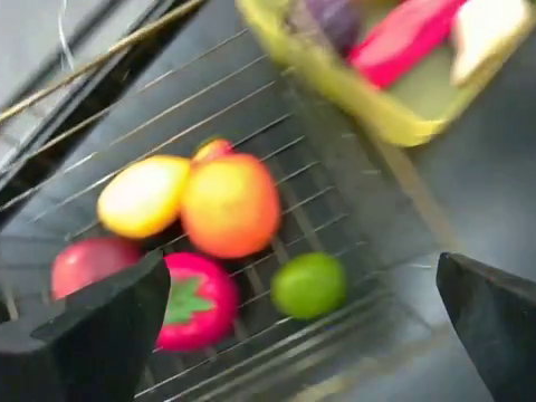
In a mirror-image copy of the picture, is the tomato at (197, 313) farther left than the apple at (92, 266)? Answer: yes
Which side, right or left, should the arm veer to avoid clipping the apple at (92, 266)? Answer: right
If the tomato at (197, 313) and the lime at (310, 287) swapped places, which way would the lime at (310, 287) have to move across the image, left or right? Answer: left
